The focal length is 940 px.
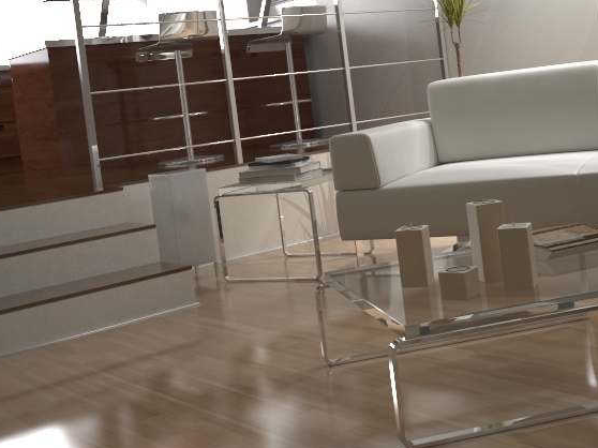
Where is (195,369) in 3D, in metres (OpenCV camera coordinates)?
(-0.29, 0.41, 2.73)

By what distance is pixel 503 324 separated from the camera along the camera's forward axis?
6.37ft

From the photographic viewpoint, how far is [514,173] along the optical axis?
10.5ft

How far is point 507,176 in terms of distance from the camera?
3.18 m

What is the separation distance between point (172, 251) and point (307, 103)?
2.59m

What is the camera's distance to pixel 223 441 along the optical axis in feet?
6.96

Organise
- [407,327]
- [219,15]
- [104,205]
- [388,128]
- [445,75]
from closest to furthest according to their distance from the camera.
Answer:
[407,327]
[388,128]
[104,205]
[219,15]
[445,75]

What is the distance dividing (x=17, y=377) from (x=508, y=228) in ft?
5.26

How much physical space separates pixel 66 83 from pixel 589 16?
9.60 feet

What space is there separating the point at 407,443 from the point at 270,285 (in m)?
1.93

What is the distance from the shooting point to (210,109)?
5980mm

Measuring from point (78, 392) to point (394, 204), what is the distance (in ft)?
4.27

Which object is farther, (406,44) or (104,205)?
(406,44)

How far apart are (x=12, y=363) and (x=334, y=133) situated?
146 inches

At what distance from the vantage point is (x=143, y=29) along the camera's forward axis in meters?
8.22

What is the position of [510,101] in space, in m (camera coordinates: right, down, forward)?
(0.85, -0.49, 3.74)

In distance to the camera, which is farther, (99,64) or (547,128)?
(99,64)

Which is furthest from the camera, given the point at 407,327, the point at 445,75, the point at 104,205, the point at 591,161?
the point at 445,75

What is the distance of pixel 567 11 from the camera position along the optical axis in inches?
186

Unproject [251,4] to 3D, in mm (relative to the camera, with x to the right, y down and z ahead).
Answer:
(-364, -1668, 7025)

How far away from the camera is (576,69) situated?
3.64 meters

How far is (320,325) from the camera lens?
2567mm
